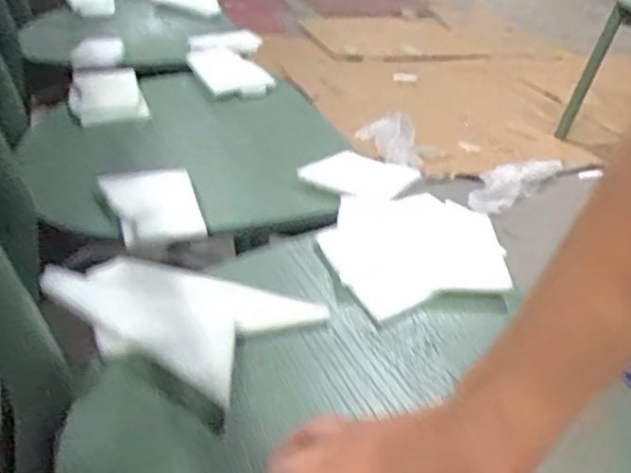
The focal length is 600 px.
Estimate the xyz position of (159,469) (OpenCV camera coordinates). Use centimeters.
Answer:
(-10.4, 15.6, 40.3)

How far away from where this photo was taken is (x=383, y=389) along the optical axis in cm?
46.9

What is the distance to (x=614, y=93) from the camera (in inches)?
87.27

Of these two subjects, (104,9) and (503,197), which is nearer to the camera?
(104,9)

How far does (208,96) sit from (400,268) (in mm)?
493

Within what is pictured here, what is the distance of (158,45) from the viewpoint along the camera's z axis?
1122 millimetres

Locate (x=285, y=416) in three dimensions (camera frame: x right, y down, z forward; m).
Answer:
(-0.022, 0.132, 0.443)

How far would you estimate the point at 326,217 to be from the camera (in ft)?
2.039

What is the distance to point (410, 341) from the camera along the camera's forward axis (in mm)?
507

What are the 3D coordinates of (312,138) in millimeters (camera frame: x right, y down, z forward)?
(-6, -169, 1045)

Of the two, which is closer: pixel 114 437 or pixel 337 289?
pixel 114 437

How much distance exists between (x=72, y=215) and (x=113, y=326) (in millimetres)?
328

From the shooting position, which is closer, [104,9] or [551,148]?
[104,9]

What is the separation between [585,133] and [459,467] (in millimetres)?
2154

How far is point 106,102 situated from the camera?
85.5 centimetres

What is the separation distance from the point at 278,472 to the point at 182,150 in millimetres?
644

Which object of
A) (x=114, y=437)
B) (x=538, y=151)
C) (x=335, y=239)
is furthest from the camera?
(x=538, y=151)

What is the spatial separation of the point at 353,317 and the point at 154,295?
0.169 metres

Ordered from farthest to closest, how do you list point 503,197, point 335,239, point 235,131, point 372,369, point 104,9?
point 503,197 → point 104,9 → point 235,131 → point 335,239 → point 372,369

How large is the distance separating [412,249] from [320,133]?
0.513 m

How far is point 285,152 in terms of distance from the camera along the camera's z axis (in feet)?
3.357

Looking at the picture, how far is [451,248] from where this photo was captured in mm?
587

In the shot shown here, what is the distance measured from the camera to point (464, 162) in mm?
1962
